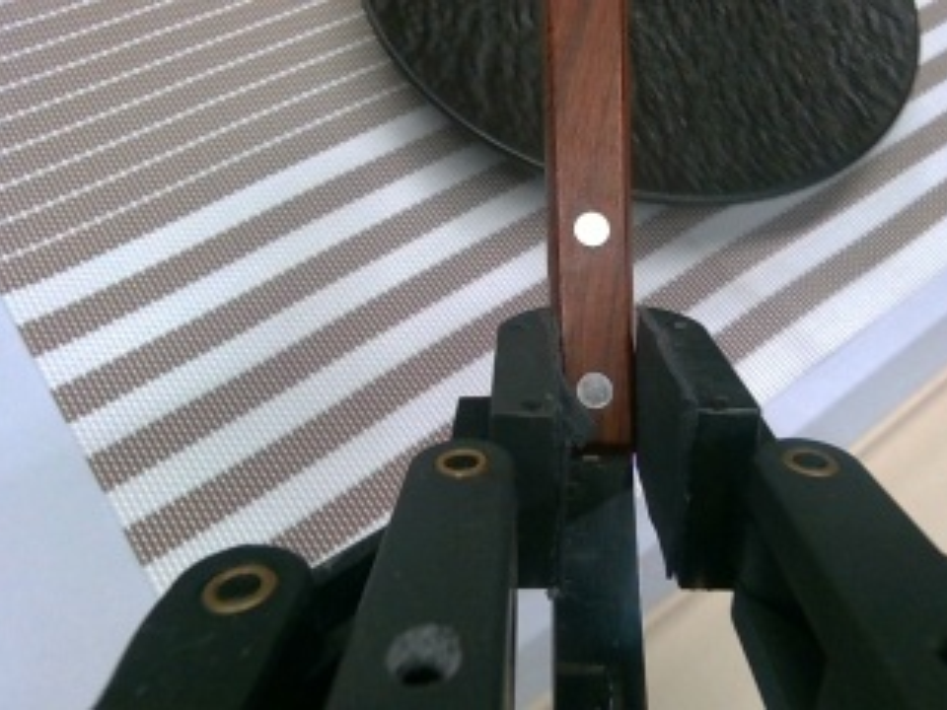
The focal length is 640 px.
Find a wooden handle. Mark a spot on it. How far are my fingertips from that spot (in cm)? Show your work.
Where the fingertips would meet: at (587, 366), depth ≈ 11.2 cm
Wooden handle: at (587, 341), depth ≈ 9.6 cm
Ahead = object depth - fingertip depth = 9.6 - 11.2 = -1.6 cm
Right of the fingertips ≈ -0.1 cm
Down from the fingertips ≈ -0.4 cm
Straight-line distance = √(ahead² + right² + down²) = √((-1.6)² + (-0.1)² + (-0.4)²) = 1.7 cm
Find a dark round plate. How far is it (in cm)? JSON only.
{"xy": [770, 78], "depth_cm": 23.5}
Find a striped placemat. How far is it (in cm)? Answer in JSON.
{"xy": [255, 238], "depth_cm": 19.9}
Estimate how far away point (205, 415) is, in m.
0.177
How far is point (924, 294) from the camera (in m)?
0.220
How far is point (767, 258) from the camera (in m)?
0.217
